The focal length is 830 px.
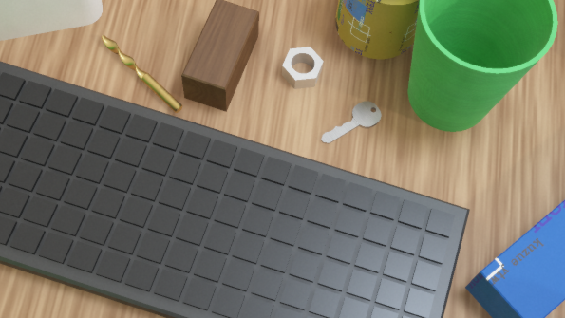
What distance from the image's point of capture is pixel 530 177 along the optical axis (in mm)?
575

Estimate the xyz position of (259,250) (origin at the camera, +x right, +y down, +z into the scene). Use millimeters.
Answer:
(-14, 58, 527)

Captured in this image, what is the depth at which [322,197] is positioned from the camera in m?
0.546

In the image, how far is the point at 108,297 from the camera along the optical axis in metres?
0.521

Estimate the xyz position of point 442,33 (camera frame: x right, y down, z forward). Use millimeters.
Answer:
(112, -88, 577)

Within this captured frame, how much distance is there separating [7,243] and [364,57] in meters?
0.278

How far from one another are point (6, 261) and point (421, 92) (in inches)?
11.41

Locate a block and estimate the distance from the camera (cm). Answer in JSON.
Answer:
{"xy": [220, 54], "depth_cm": 56.4}

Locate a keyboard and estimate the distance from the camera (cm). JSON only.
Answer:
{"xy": [185, 222], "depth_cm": 53.2}

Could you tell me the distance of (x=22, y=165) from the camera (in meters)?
0.543

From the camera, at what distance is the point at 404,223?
0.540 metres

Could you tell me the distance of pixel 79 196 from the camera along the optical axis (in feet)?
1.759

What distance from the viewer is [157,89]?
0.581 metres

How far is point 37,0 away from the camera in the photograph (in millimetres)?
568
